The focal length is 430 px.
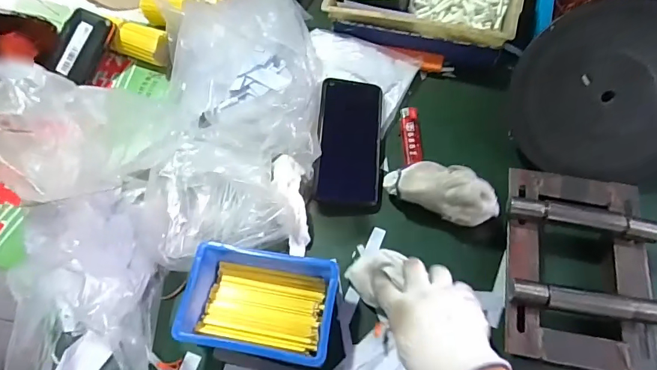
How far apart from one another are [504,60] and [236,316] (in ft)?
1.483

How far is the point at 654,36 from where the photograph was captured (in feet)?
1.426

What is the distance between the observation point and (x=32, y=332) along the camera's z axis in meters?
0.415

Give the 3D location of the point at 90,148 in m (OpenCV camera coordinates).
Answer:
(-0.217, -0.033, 0.389)

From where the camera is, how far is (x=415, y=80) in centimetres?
57.4

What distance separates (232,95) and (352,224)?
0.230 m

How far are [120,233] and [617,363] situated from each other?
519 millimetres

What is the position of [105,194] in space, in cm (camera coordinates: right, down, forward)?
(-26.8, 1.2, 51.1)

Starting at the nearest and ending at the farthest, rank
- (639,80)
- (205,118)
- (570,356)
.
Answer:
(570,356)
(639,80)
(205,118)

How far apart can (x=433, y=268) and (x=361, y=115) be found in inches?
8.36

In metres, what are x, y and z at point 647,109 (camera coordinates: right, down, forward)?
(0.335, -0.080, 0.447)

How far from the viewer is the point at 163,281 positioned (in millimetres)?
460

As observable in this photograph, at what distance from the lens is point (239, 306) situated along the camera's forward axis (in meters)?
0.444

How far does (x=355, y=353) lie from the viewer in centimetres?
42.9

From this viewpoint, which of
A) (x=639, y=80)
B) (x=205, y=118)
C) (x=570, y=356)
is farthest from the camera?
(x=205, y=118)

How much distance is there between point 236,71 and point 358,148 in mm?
196

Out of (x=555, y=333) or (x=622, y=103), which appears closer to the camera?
(x=555, y=333)

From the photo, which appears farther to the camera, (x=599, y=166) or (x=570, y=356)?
(x=599, y=166)

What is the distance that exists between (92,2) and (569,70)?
2.387 ft

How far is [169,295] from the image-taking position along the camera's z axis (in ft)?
1.507

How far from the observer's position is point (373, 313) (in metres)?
0.447

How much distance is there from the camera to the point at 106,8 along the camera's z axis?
2.325 feet
